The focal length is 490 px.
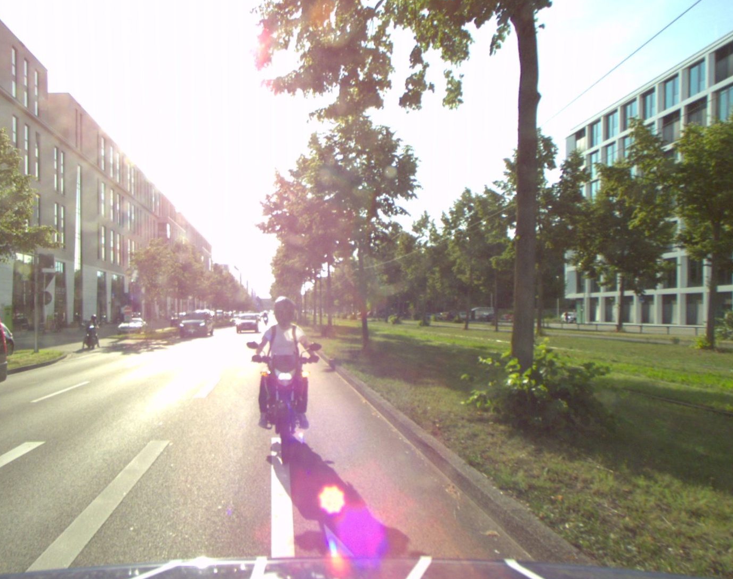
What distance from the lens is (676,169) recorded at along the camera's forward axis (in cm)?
1875

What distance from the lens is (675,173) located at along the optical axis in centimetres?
1876

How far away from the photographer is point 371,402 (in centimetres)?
797

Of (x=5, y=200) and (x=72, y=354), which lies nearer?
(x=5, y=200)

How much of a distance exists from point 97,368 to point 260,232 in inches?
498

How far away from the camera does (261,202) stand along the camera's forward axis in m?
25.4

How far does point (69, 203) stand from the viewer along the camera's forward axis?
153 ft

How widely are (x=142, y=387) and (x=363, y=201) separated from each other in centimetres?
819

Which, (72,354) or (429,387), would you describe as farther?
(72,354)

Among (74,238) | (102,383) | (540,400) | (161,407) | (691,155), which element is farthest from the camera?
(74,238)

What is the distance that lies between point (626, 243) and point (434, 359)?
2799 cm

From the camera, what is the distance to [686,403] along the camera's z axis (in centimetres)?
906

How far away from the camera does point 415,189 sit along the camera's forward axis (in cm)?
1631

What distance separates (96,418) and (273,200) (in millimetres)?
19219

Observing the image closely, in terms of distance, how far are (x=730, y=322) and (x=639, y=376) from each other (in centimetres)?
2183

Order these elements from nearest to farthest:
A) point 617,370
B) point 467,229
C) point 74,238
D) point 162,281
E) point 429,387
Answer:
1. point 429,387
2. point 617,370
3. point 162,281
4. point 467,229
5. point 74,238

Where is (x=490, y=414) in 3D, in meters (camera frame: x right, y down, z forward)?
(1.32, 1.43, 5.87)

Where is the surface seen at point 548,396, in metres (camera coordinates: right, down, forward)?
(1.96, 1.23, 6.03)

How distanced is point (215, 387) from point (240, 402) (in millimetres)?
1965

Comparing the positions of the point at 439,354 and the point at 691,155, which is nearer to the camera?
the point at 439,354

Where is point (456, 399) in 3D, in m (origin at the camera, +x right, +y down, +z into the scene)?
(1.36, 1.83, 8.45)

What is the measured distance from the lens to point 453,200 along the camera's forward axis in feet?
124

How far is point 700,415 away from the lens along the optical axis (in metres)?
8.02
